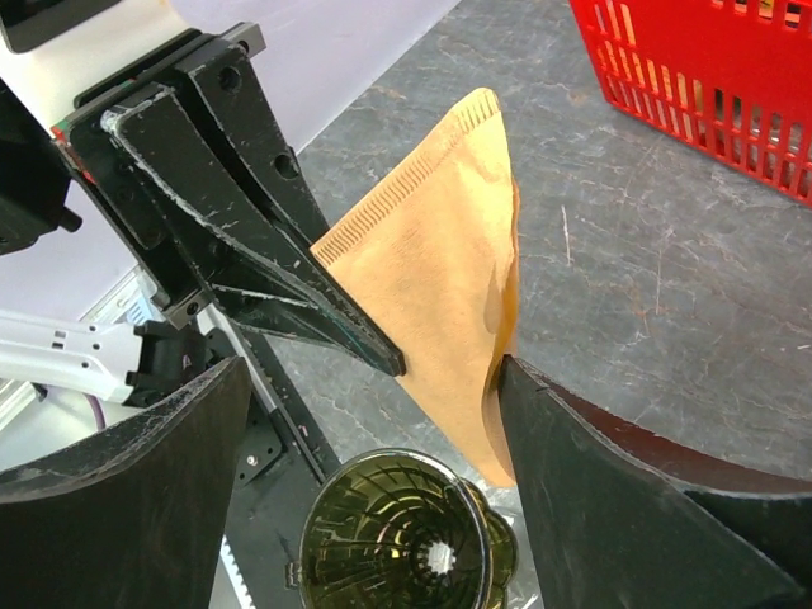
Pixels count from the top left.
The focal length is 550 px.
> Work out how far left or right the filter at (x=406, y=546) is from the claw.
19mm right, roughly.
> How far in front of the tool tip does the filter at (x=406, y=546) sit along the tool axis, ignoring sideways offset?
Approx. 19mm.
